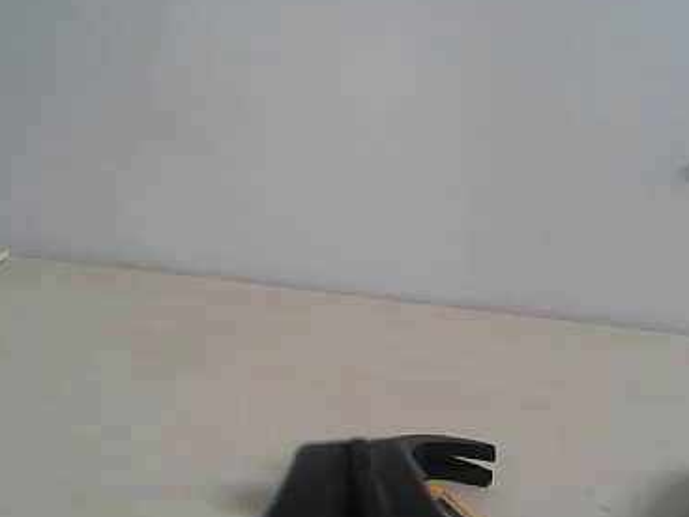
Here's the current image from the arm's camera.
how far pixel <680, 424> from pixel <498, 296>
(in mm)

I'd say 182 mm.

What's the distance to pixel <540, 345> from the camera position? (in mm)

I'd estimate 664 mm.

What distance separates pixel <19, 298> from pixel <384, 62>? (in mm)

Looks like 318 mm.

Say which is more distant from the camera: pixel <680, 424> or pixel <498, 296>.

I'd go with pixel <498, 296>.

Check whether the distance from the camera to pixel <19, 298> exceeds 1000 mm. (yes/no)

No

